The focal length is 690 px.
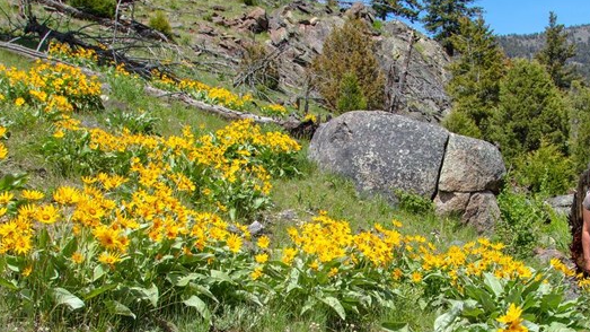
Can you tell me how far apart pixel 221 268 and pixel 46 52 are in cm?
1116

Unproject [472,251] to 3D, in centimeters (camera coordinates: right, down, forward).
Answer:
(177, 84, 665)

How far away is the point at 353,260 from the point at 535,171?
14.6 meters

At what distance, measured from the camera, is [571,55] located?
48.5 m

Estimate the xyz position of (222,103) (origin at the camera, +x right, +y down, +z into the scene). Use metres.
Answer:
(-1.35, -1.18, 14.08)

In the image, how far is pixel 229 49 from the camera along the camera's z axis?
27375 millimetres

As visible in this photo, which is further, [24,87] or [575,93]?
[575,93]

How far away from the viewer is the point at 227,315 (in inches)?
185

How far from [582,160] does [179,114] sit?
19.4 m

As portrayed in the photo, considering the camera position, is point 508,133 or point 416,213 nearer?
point 416,213

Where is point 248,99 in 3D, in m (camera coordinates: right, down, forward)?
(-0.95, -1.41, 15.87)

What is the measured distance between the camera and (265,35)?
103 ft

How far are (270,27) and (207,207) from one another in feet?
84.3

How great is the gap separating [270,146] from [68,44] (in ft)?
23.7

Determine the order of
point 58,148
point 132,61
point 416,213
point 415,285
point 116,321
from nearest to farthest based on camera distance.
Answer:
1. point 116,321
2. point 415,285
3. point 58,148
4. point 416,213
5. point 132,61

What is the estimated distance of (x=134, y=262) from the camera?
14.6ft

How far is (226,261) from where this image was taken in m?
5.07

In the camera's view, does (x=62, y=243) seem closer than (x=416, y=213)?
Yes

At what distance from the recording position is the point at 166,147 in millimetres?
8372

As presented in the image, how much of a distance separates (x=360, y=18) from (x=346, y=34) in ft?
23.6

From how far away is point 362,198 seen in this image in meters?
11.1

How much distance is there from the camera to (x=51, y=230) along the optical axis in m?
4.80

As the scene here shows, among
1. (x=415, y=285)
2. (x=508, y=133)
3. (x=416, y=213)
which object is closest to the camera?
(x=415, y=285)
